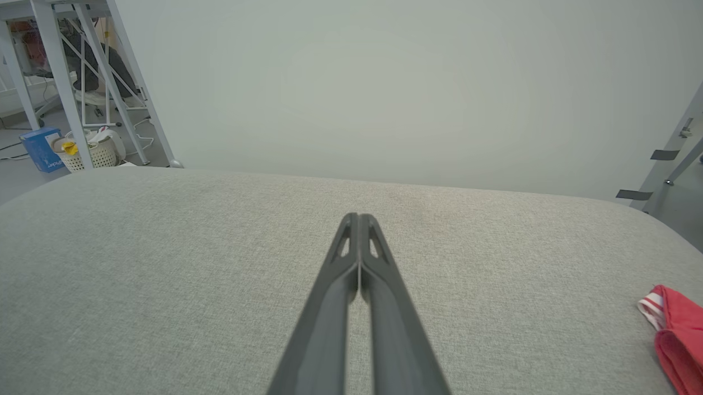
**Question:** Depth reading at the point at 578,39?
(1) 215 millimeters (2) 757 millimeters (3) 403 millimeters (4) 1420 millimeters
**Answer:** 3

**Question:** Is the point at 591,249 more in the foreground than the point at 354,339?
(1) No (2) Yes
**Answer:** 1

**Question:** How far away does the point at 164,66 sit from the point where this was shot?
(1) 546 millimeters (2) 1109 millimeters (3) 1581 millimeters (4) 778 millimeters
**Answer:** 1

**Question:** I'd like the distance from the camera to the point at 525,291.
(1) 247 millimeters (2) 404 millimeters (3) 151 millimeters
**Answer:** 1

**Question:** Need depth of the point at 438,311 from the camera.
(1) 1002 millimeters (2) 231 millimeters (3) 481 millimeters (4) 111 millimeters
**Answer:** 2

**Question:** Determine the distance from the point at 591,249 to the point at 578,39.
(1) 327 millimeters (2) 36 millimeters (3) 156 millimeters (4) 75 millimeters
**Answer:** 1

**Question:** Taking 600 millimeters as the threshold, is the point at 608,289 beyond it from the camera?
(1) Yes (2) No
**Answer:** 2

